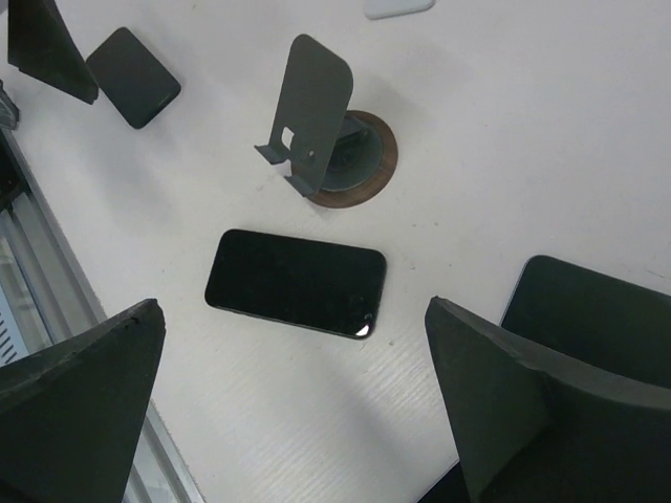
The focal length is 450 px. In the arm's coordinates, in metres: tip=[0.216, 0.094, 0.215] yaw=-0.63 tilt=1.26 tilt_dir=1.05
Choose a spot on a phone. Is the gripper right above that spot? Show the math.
Phone: at (297, 282)
Where the gripper would land: (387, 372)
Error right in the picture ≈ -0.067 m
Error up in the picture ≈ 0.074 m
Picture right, in the arm's axes = (cos(yaw), sin(yaw)) = (cos(-0.63), sin(-0.63)) = (0.808, -0.589)
Picture up, in the arm's axes = (-sin(yaw), cos(yaw)) = (0.589, 0.808)
Move = error right * picture right + error up * picture up = -0.067 * (0.808, -0.589) + 0.074 * (0.589, 0.808) = (-0.011, 0.099) m
New position = tip + move = (0.216, 0.094) + (-0.011, 0.099) = (0.205, 0.193) m
Length of the move = sqrt((-0.011)^2 + 0.099^2) = 0.100 m
Lined up (within 0.02 m)? 0.100 >= 0.02, so no
